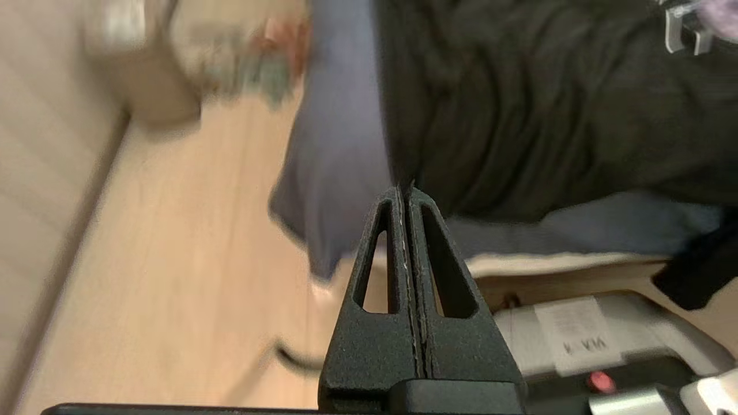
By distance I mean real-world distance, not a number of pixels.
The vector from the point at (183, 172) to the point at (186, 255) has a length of 0.29 metres.
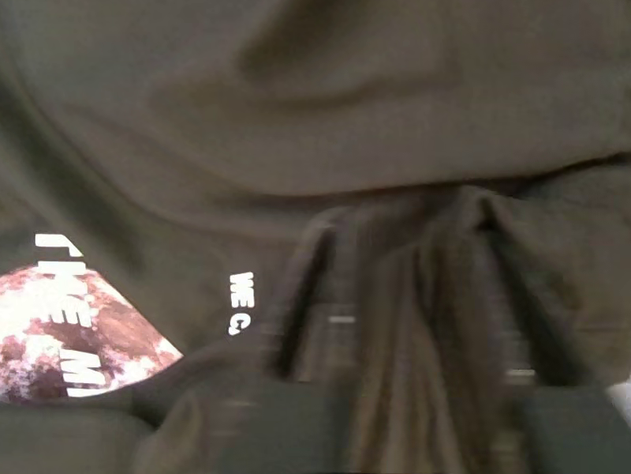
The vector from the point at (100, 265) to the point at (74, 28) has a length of 0.07 metres.
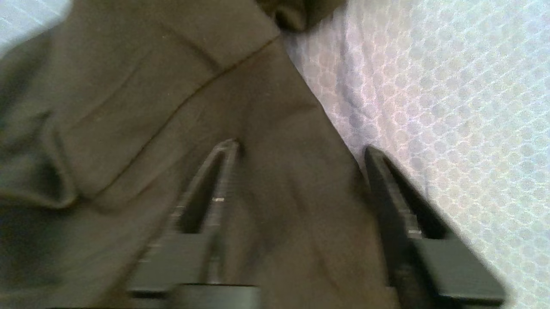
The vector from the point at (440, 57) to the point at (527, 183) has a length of 0.09 metres.
